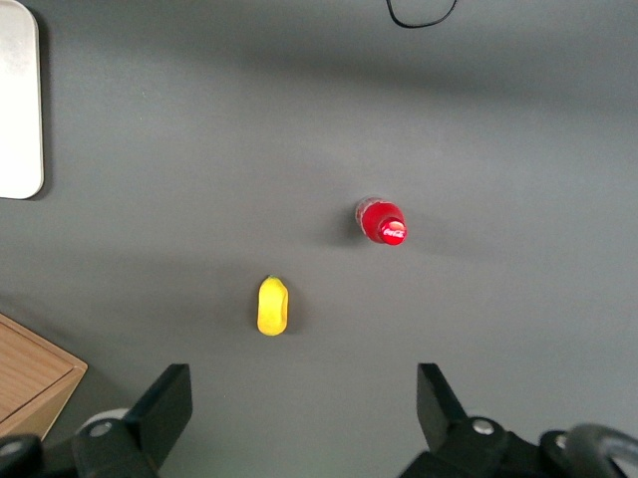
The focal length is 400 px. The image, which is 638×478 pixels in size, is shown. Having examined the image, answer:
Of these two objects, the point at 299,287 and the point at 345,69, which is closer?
the point at 345,69

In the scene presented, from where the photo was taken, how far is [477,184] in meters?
0.60

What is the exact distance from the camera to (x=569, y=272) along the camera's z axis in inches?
25.04

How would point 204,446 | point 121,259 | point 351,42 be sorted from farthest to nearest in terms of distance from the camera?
1. point 204,446
2. point 121,259
3. point 351,42

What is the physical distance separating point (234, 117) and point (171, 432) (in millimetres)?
496

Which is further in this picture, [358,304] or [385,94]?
[358,304]

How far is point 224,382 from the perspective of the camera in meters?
0.64

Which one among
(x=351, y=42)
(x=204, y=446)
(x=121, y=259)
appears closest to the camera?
(x=351, y=42)

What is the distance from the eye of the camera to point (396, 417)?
26.57 inches

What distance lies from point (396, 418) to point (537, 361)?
256 millimetres

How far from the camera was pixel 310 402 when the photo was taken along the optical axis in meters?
0.66

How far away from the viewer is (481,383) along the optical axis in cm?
67.0

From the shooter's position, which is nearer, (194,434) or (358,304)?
(358,304)

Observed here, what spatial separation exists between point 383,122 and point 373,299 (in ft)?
0.88

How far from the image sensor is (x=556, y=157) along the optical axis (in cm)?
59.7

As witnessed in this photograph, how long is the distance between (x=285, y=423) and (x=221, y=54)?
581mm

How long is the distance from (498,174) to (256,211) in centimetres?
36.6

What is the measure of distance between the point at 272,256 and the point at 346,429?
12.92 inches

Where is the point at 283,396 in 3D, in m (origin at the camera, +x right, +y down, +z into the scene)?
(-0.068, 0.265, 0.652)

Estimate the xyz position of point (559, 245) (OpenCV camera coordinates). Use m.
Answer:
(0.368, 0.015, 0.625)

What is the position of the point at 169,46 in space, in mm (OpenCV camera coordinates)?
(-209, -256, 536)

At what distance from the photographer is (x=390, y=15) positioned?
21.33 inches

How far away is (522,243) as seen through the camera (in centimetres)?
61.9
